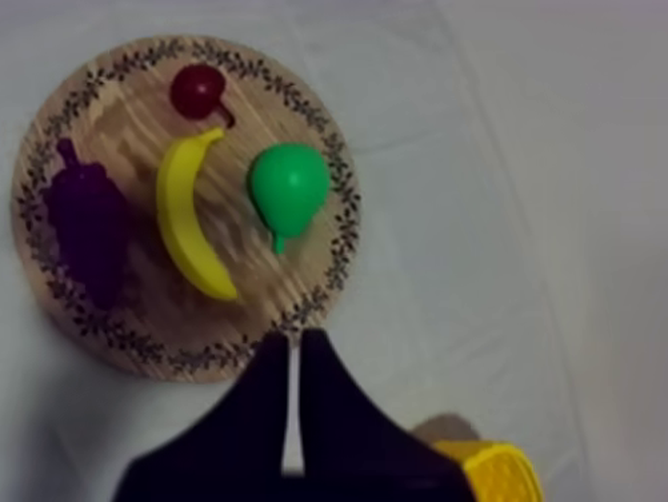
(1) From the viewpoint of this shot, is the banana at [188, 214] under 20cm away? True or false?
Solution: False
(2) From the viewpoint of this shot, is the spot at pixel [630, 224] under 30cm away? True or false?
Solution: False
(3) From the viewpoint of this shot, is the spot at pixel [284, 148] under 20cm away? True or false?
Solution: False
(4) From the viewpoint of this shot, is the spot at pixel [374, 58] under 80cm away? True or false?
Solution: True
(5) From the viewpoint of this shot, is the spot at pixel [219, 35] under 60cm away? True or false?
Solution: True
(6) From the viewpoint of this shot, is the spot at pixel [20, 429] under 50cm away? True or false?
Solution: True
